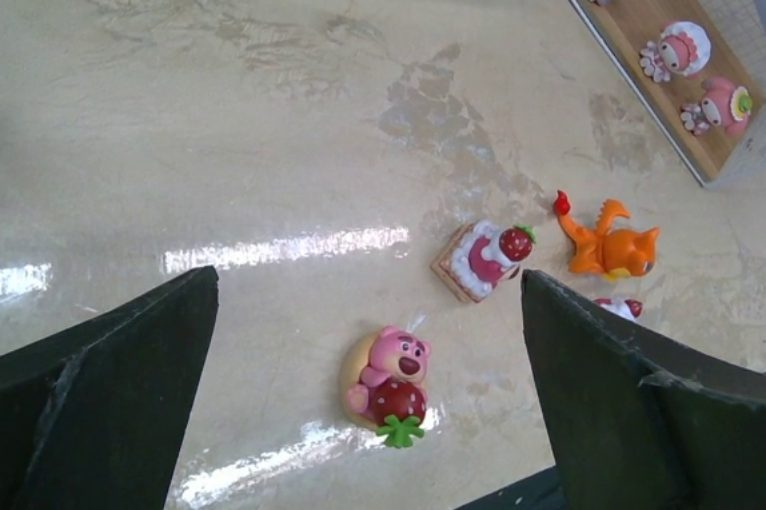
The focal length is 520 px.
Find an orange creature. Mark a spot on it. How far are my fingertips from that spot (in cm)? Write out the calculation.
Where the fingertips would meet: at (366, 280), depth ≈ 14.8 cm
Orange creature: at (610, 252), depth ≈ 40.2 cm
Forward = object depth − fingertip depth = 40.2 − 14.8 = 25.4 cm
Right of the fingertips ≈ 17.5 cm
Down from the fingertips ≈ 2.1 cm
Distance = √(forward² + right² + down²) = √(25.4² + 17.5² + 2.1²) = 30.9 cm
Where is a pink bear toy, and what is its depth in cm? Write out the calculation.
Pixel: (726, 103)
Edges: (716, 125), (718, 77)
Size in pixels = √((718 − 716)² + (125 − 77)²) = 48 px
Real size ≈ 4.7 cm
Distance from the camera = focal length × real size / size in pixels = 520 × 4.7 / 48 = 50.9 cm
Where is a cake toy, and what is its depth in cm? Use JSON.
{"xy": [483, 252], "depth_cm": 33.8}
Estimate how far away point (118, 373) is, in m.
0.094
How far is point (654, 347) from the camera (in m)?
0.088
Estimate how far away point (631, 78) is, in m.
0.531
